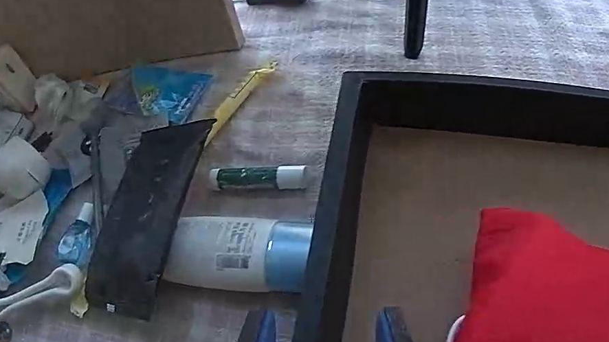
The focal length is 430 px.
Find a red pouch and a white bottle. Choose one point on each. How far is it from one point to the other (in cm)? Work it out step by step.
Red pouch: pixel (557, 334), depth ≈ 16.6 cm
White bottle: pixel (214, 250), depth ≈ 24.7 cm
Gap in the image plane ≈ 17.4 cm
Depth gap = 24.7 - 16.6 = 8.1 cm
Total distance = sqrt(gap in the image plane^2 + depth gap^2) = sqrt(17.4^2 + 8.1^2) = 19.2 cm
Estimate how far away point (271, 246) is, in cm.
23.9
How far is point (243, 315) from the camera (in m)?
0.254
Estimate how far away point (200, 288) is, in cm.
26.9
